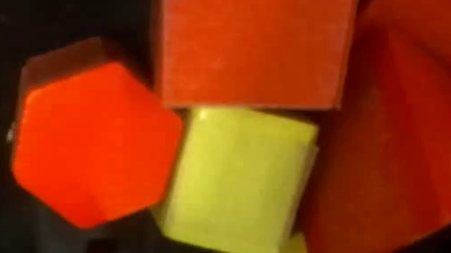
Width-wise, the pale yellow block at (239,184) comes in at 3.0 cm.
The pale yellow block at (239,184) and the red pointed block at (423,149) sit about 3.9 cm from each other.
